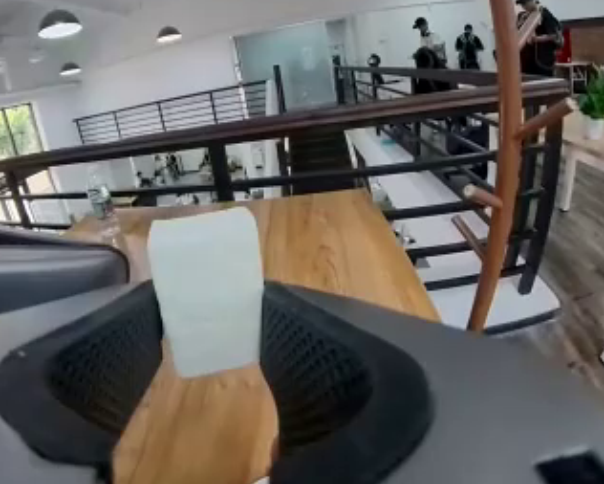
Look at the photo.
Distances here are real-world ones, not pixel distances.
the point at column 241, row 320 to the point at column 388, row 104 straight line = 943 mm
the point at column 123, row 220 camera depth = 843 mm
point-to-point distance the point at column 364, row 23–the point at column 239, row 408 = 6082 mm
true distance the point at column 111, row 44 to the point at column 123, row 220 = 6046 mm
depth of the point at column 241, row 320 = 104 mm
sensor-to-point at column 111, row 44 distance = 4122 mm
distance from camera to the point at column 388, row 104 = 873 mm
